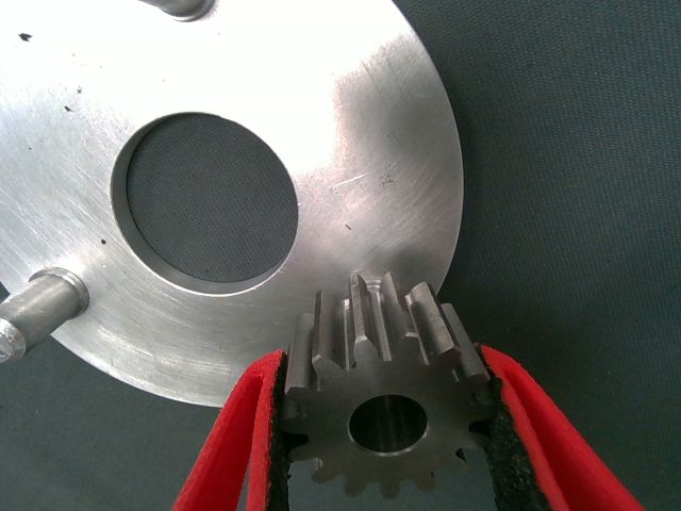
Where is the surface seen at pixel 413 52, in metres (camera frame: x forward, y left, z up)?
(0.093, -0.016, 0.048)

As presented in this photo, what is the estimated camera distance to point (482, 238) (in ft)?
0.383

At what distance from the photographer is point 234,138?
106mm

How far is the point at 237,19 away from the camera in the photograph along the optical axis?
0.296ft

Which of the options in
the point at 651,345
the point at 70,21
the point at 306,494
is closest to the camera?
the point at 70,21

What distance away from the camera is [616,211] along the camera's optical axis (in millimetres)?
113

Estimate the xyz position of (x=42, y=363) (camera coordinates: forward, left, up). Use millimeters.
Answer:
(138, 103, -34)

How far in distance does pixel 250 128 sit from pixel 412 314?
59 mm

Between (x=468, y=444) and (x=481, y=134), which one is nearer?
(x=468, y=444)

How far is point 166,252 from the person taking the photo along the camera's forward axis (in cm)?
12.0

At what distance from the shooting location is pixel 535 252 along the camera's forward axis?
119 mm

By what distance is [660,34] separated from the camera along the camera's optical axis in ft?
0.314

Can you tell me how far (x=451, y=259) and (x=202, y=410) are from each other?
0.100m

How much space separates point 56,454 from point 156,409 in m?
0.050

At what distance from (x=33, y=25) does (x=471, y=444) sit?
0.132 metres

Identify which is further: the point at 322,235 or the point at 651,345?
the point at 651,345

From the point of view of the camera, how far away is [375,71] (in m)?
0.094
